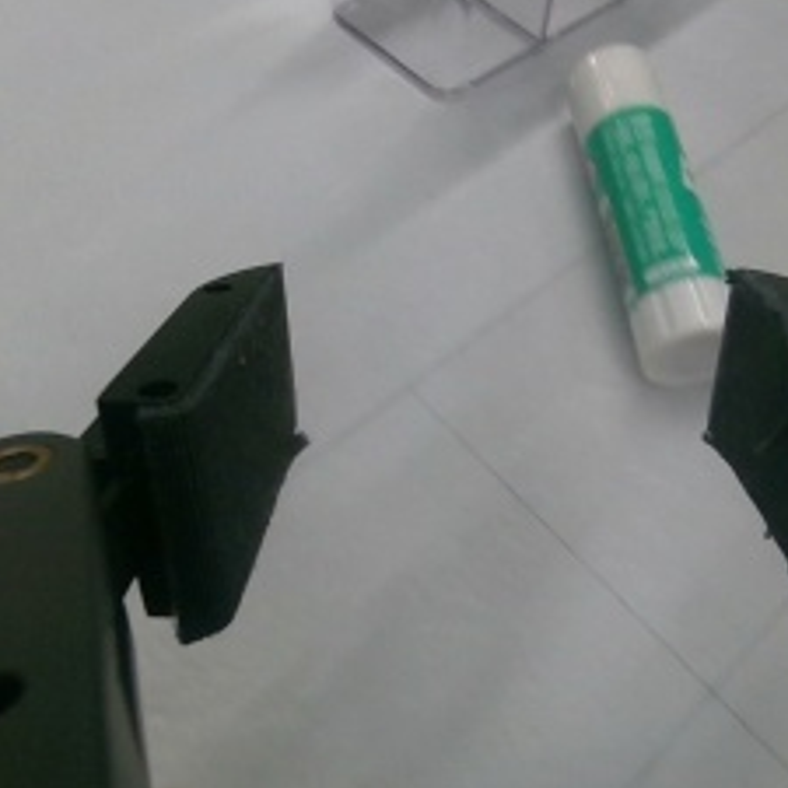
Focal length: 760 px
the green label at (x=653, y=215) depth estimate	0.18 m
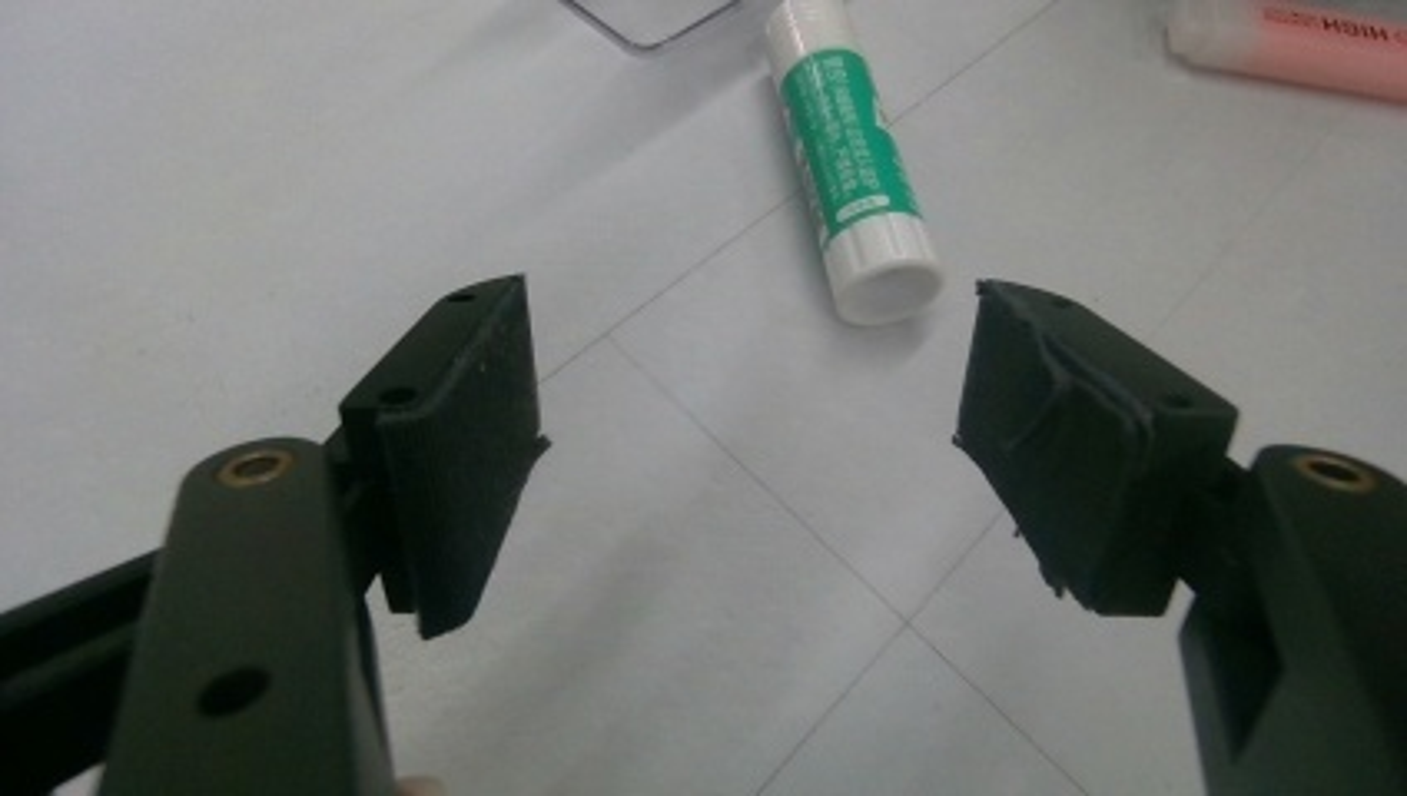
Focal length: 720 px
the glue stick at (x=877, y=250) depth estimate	0.16 m
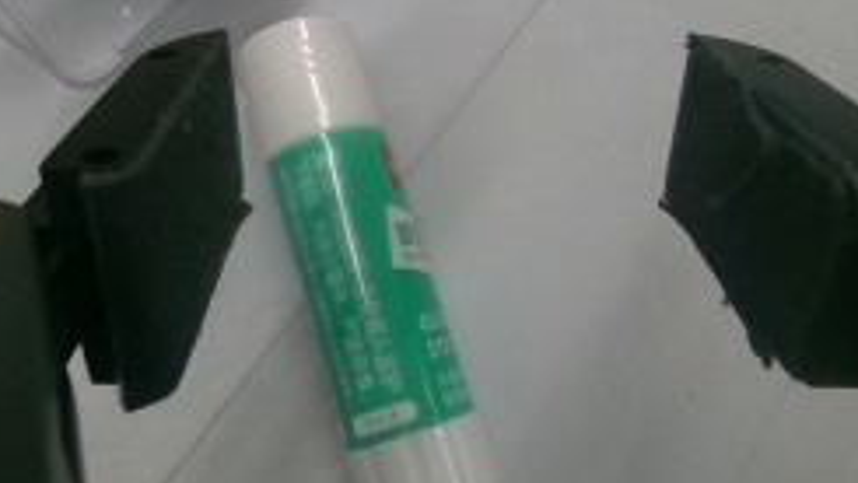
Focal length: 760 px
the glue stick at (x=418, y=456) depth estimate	0.13 m
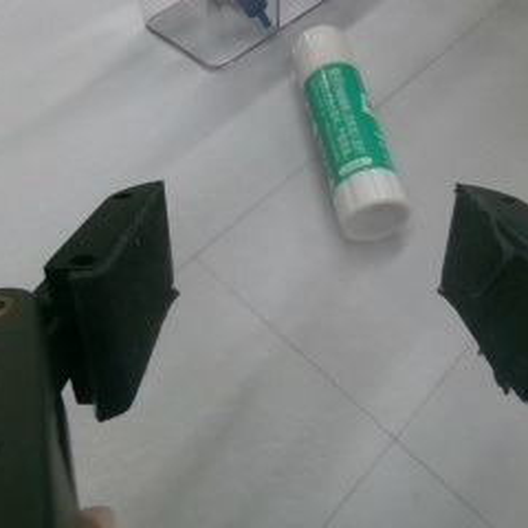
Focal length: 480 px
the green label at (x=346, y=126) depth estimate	0.18 m
